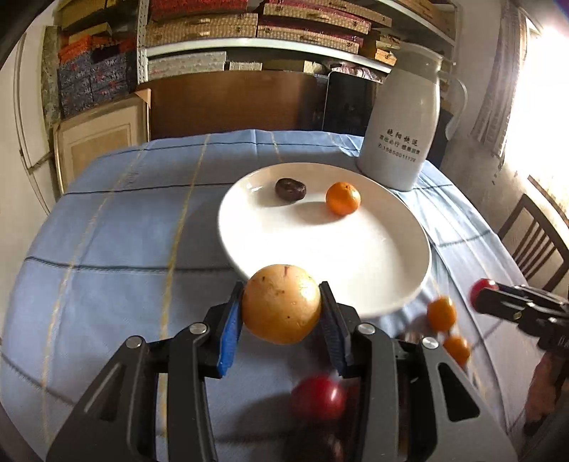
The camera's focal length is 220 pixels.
Query: I want a half-size crop that excludes the tall white jug. Which half do I discard, right or left?
Result: right
Query: When the large yellow-brown fruit seen at (281, 303) is pulled away from the tall white jug, which side of the large yellow-brown fruit seen at (281, 303) goes first, right or left?
Result: left
Query: Suppose a sound pulse were emitted from the camera. Which would it hit later, the large yellow-brown fruit seen at (281, 303) or the dark round fruit seen at (290, 189)?
Result: the dark round fruit
Query: For someone facing the lens head-on, which arm, left or right, would have to reach across their body to touch the blue checked cloth seen at (124, 231)?
Result: left
Query: Would the blue checked cloth seen at (124, 231) have to move rightward in the picture to reach its centre?
Result: yes
